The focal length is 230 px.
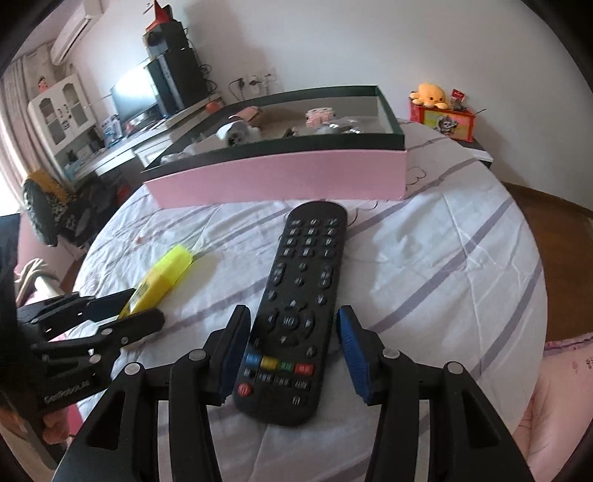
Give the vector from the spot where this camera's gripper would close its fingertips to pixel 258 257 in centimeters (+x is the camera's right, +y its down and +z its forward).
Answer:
(-2.4, -3.4, 3.3)

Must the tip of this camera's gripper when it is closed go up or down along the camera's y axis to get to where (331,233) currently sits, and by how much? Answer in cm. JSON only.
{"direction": "up", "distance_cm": 5.0}

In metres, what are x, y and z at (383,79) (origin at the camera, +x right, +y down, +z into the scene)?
(0.471, -0.901, 0.854)

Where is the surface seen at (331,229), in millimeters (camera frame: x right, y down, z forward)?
(25, -16, 145)

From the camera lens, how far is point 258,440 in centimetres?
8.2

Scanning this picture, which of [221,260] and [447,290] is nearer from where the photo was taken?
[447,290]

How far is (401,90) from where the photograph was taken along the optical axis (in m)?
0.869

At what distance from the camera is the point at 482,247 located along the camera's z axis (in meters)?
0.120

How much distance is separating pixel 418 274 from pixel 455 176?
0.133 m

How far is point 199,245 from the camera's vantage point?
0.612ft

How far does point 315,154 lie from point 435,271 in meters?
0.117

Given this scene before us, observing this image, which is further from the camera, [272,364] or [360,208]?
[360,208]

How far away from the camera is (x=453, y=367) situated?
0.061m

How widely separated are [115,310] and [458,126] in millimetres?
1303

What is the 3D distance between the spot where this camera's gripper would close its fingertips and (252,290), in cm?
3.3

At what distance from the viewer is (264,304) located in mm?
123

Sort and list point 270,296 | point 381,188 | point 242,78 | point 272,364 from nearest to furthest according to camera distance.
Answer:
point 272,364 < point 270,296 < point 381,188 < point 242,78

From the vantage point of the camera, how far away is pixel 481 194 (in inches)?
5.95

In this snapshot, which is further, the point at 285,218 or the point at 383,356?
the point at 285,218

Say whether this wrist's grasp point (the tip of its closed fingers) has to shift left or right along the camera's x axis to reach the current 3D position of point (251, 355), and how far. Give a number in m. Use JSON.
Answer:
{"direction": "left", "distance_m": 0.021}

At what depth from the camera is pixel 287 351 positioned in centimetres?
10.4

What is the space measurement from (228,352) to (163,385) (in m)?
0.029

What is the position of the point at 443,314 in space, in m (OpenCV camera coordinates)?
(0.083, 0.033, 0.102)

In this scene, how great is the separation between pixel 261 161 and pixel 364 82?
1.163 m

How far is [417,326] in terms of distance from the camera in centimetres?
10.3

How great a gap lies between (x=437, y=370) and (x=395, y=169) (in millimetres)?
139

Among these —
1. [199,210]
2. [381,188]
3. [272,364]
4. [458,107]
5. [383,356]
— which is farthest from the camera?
[458,107]
